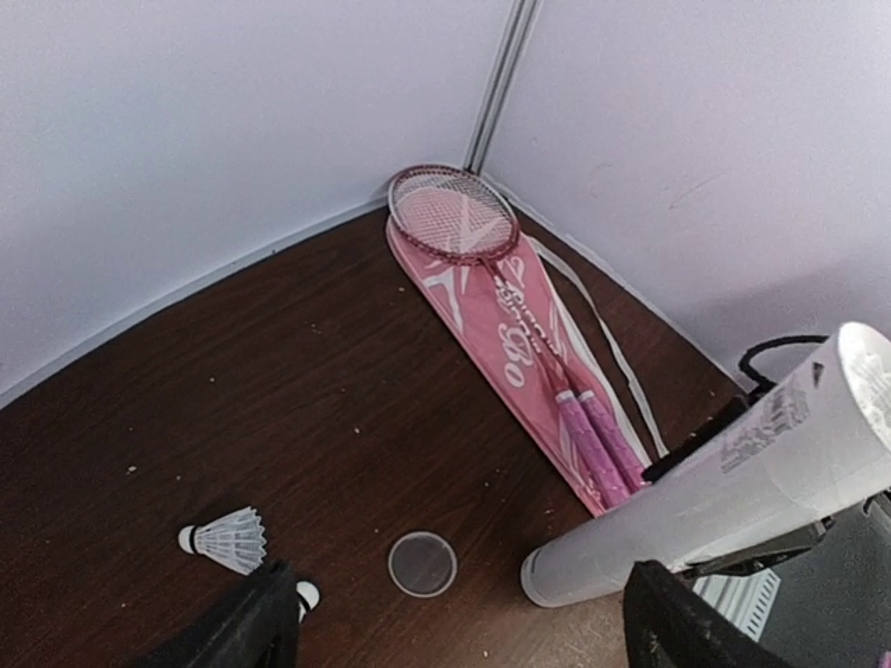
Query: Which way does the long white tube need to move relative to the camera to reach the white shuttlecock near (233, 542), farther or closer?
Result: farther
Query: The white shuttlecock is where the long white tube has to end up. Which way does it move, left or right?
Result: left
